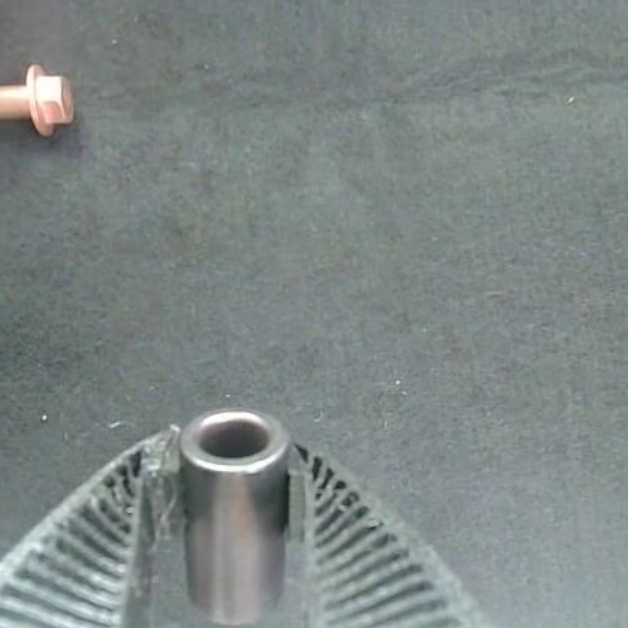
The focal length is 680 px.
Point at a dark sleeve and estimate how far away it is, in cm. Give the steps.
Pixel: (235, 524)
Edge pixels: (235, 411), (235, 624)
Span in the image = 624 − 411 = 213 px
Actual span ≈ 4.1 cm
Distance from the camera = focal length × actual span / span in the image = 680 × 4.1 / 213 = 13.1 cm
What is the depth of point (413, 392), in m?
0.230
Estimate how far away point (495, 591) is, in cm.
22.4
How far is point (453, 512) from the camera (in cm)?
22.6
